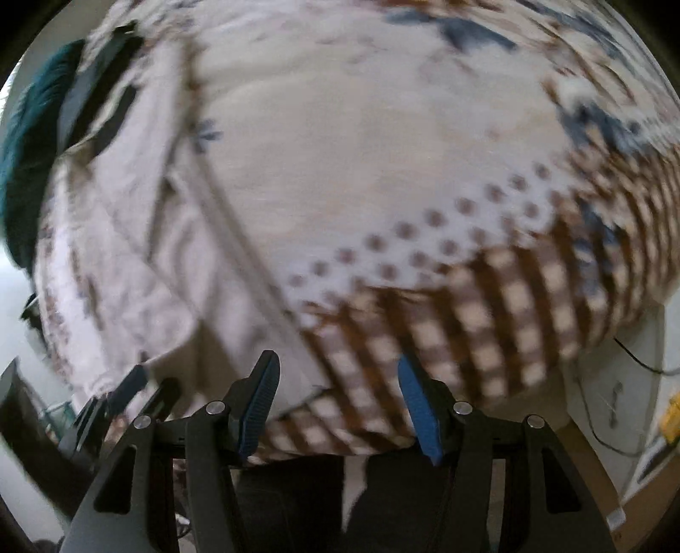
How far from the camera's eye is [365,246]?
160mm

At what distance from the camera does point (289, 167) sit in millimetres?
161

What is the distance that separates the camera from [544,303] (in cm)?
13.6

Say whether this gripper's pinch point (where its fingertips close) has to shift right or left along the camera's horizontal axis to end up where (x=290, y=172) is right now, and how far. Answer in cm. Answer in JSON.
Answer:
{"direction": "left", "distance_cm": 3.3}

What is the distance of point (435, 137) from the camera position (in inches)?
5.26

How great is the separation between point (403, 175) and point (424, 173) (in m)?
0.013

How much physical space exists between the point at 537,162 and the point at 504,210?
0.154ft

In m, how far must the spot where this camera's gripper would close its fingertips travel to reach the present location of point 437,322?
0.071

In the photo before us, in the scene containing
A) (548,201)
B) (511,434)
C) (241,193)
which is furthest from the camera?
(241,193)

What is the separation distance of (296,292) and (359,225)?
6.2 centimetres

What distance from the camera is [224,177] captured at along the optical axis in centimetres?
17.3

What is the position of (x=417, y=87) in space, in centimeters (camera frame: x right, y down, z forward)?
(5.2, -13.3, 12.7)

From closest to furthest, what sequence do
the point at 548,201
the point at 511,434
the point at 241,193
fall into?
the point at 511,434 → the point at 548,201 → the point at 241,193

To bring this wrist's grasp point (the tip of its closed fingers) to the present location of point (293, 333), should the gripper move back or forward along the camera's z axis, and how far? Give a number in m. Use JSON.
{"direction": "forward", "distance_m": 0.055}

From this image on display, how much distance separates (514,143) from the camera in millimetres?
120

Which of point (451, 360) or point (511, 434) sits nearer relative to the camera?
point (511, 434)

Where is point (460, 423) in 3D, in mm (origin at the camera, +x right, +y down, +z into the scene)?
(38, 42, 67)

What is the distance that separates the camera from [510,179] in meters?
0.127

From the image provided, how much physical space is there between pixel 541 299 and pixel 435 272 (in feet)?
0.265

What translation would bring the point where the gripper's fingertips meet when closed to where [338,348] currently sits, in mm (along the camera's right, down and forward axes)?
(-1, 5, 50)

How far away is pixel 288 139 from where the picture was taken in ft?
0.514

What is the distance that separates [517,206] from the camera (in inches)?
5.10

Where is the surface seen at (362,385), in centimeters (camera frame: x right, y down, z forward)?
(1.8, 7.0, 18.1)

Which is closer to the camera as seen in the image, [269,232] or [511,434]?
[511,434]

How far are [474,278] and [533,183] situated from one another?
0.255 ft

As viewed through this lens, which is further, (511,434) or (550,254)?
(550,254)

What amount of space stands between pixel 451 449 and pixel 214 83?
29.3cm
